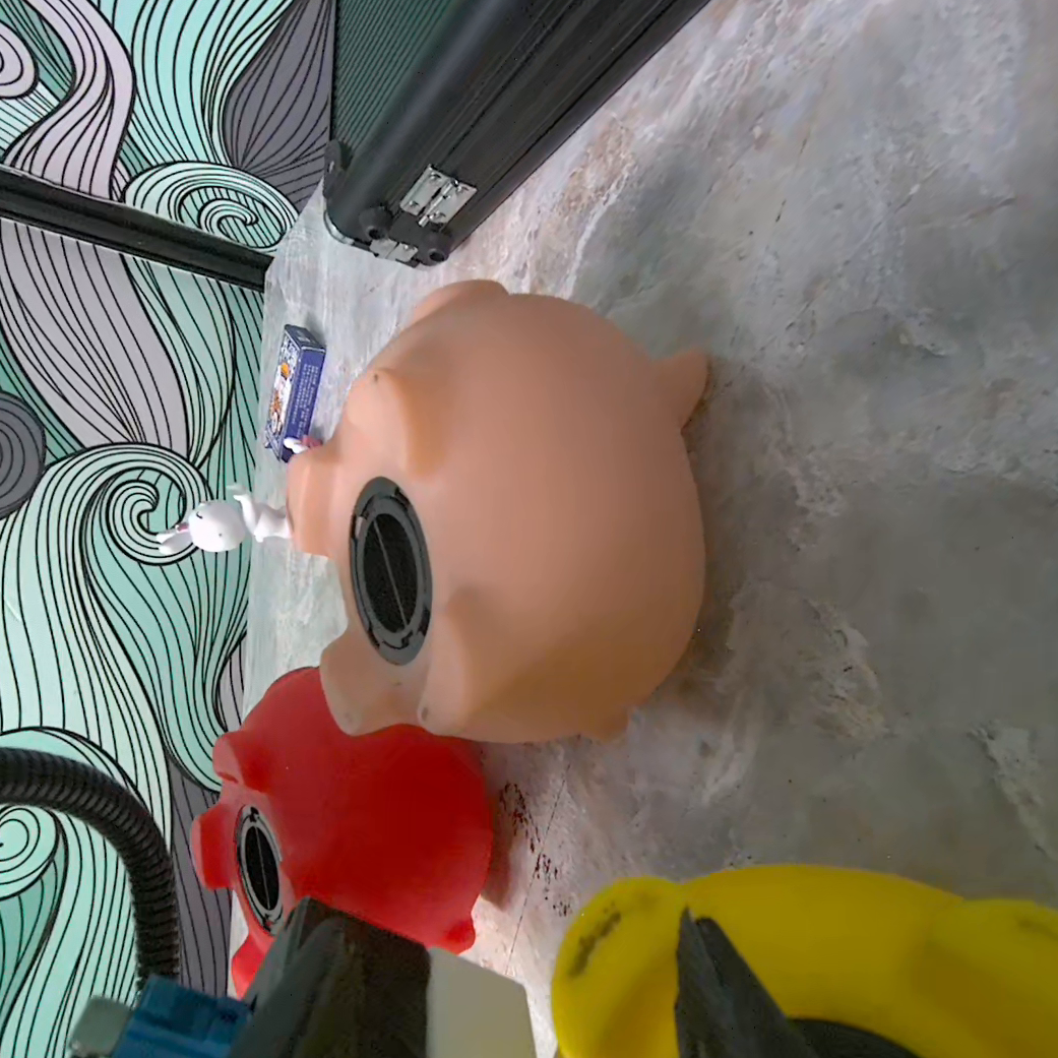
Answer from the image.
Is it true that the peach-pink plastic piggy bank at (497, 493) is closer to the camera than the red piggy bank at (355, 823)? Yes
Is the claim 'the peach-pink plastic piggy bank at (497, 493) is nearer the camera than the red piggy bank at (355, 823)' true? Yes
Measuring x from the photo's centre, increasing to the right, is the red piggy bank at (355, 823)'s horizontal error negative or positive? Negative
